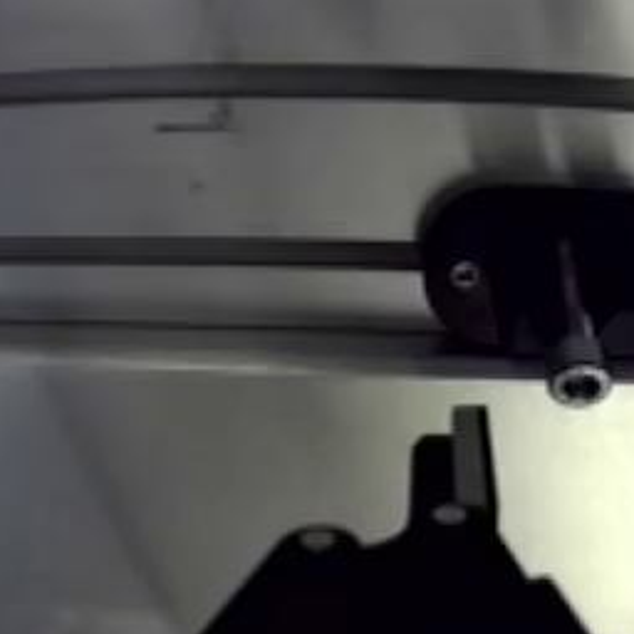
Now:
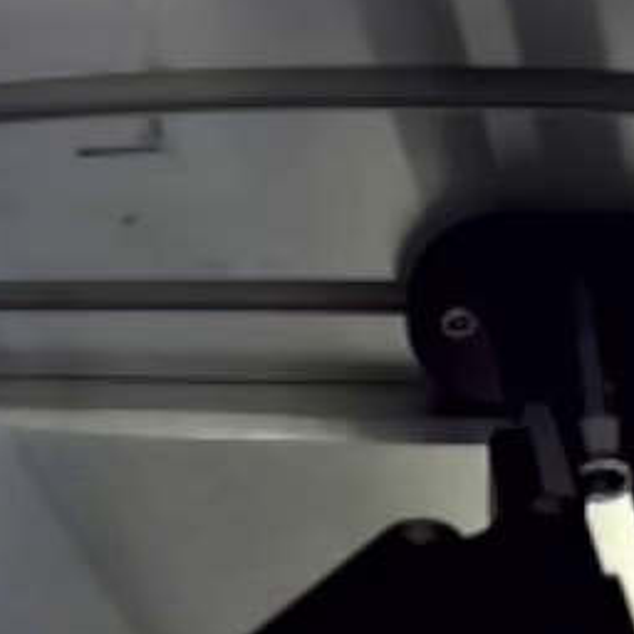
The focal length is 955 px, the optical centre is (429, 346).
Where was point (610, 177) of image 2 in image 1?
[587, 160]
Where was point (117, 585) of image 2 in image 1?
[152, 515]
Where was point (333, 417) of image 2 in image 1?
[354, 358]
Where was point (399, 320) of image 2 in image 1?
[418, 276]
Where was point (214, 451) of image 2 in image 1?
[251, 387]
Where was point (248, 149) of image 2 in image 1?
[297, 130]
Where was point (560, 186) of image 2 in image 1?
[549, 167]
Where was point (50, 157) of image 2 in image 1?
[127, 131]
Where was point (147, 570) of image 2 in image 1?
[181, 500]
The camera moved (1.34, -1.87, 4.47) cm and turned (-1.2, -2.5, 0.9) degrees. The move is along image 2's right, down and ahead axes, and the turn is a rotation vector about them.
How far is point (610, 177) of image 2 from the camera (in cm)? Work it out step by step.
In image 1: (587, 160)
Lens distortion: small
Corrected for the turn = (587, 160) rotated by (1.2, 2.5, -0.9) degrees = (628, 135)
Disparity in y = 135 - 177 = -42 px
Pixels from centre = 135 - 346 = -211 px
Depth = (focal length * move down - pixels from centre * move ahead) / disparity = (955 * (-1.87) - (-211) * 4.47) / (-42) = (-1785.85 - (-943.17)) / (-42) = -842.68 / (-42) = 20.1 cm
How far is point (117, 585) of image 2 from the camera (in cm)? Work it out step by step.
In image 1: (152, 515)
Lens distortion: too large to triangulate
Depth ≈ 25.8 cm
